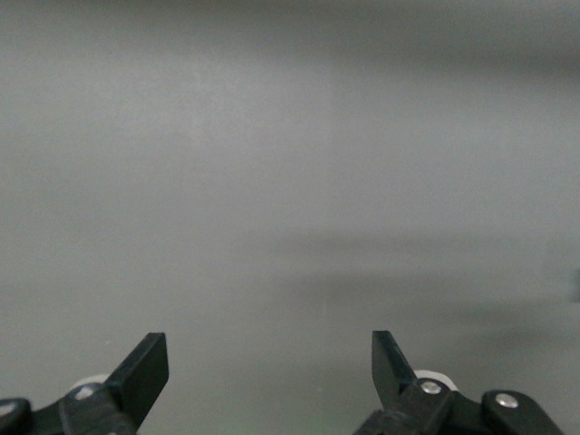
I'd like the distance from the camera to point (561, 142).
Roughly 0.581 meters from the viewpoint.
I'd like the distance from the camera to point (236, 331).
Roughly 0.619 meters from the viewpoint.
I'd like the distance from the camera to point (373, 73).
Roughly 0.549 meters from the viewpoint.
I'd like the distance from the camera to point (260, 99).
Roughly 0.548 meters from the viewpoint.
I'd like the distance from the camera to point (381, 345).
Roughly 0.135 meters from the viewpoint.
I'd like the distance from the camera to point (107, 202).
Roughly 0.568 meters from the viewpoint.
